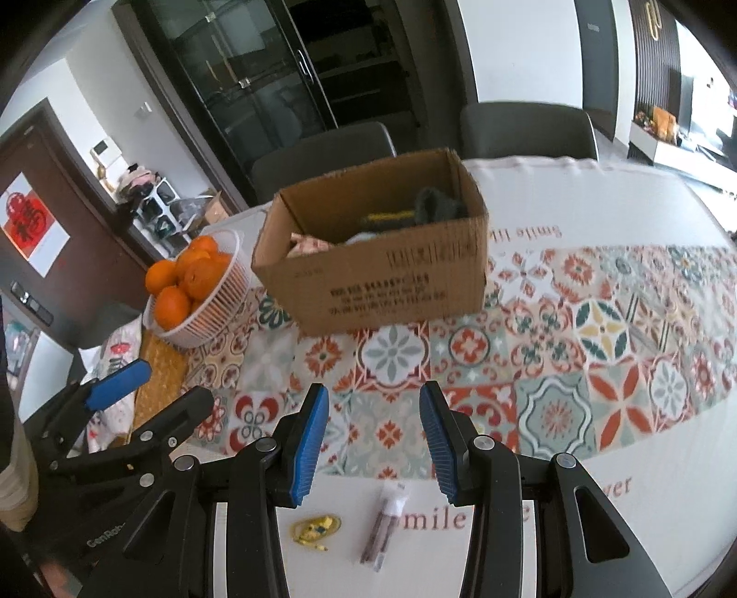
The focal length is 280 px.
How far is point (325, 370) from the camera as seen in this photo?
35.0cm

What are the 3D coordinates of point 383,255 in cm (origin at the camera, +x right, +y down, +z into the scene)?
(0.9, -5.5, 25.3)

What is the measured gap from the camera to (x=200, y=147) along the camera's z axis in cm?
121.9

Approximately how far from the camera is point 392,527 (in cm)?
22.1

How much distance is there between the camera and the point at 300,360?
14.62 inches

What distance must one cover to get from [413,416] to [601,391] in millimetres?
222

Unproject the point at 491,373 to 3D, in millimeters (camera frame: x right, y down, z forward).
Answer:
(131, 63, 292)

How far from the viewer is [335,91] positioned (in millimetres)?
2347

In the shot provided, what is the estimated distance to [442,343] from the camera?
32.9 cm

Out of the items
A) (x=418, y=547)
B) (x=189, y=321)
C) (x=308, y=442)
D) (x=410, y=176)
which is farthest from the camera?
(x=189, y=321)

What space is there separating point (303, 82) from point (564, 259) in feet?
4.676

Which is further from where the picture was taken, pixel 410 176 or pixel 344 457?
pixel 410 176

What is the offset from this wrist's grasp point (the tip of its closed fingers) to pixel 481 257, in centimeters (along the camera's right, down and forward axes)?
(10.2, -9.3, 12.3)

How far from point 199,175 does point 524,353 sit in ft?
6.180

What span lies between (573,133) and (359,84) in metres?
2.799

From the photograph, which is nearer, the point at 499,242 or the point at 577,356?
the point at 577,356

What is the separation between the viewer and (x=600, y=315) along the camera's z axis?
0.280m

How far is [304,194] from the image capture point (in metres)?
0.346

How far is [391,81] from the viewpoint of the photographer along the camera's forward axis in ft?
7.327

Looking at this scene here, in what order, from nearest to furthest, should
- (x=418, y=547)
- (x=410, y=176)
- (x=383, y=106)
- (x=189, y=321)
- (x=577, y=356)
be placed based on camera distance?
(x=418, y=547) < (x=577, y=356) < (x=410, y=176) < (x=189, y=321) < (x=383, y=106)

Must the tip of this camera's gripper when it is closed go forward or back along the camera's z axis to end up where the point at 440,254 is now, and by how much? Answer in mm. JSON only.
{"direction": "forward", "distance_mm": 121}

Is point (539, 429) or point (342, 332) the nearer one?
point (539, 429)

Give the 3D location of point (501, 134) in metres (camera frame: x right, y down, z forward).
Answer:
(0.298, -0.423, 0.507)

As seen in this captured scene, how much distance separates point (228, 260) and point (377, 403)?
0.392 m

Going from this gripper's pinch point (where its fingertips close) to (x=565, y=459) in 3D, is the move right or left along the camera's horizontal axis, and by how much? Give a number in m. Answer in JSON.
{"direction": "right", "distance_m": 0.058}

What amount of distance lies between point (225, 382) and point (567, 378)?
1.520ft

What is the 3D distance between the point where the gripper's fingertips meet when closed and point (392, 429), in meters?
0.183
